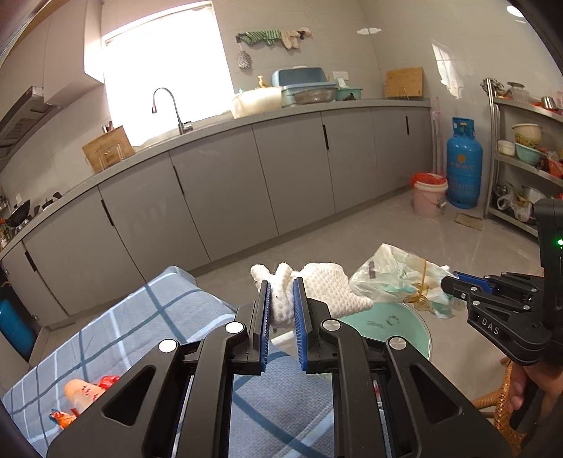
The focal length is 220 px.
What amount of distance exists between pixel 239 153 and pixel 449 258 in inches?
48.23

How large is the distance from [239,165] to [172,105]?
79.9 cm

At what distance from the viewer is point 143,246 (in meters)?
1.00

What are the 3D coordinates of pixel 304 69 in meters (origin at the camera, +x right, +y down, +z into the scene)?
(0.182, -1.157, 1.242)

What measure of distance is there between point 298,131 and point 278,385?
1132 millimetres

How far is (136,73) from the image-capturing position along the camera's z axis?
1.00 metres

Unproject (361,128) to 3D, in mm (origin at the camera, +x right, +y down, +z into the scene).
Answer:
(524, -651, 1205)

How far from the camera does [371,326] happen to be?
41.9 cm

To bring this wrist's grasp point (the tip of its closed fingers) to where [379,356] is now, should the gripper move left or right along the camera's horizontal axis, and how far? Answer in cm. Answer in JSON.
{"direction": "right", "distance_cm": 3.6}

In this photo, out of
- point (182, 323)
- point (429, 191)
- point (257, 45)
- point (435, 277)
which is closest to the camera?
point (435, 277)

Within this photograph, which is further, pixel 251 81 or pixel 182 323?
pixel 251 81

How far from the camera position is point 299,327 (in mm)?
80

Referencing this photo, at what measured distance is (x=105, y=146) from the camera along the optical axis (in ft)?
3.38

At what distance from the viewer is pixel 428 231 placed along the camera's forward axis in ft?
3.64

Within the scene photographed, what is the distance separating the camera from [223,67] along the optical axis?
1231 mm

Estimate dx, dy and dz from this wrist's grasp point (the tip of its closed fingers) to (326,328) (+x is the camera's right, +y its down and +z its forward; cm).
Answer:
(1.7, 0.1, -5.8)

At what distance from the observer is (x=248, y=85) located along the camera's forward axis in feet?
4.42

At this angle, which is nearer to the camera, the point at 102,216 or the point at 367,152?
the point at 102,216

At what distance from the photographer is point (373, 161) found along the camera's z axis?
4.384 feet

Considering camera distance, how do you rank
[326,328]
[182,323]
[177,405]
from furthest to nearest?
[182,323]
[326,328]
[177,405]

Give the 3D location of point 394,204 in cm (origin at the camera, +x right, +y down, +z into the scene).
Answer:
(87.3, -20.2, 147.4)

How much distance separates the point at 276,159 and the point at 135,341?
1029mm

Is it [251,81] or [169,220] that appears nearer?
[169,220]

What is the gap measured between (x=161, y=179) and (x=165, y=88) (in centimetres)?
67.3

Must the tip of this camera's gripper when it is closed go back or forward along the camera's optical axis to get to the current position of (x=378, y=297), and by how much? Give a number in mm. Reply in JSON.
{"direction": "forward", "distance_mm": 30}

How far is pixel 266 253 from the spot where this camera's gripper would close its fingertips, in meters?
1.17

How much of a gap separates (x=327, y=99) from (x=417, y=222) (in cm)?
96.8
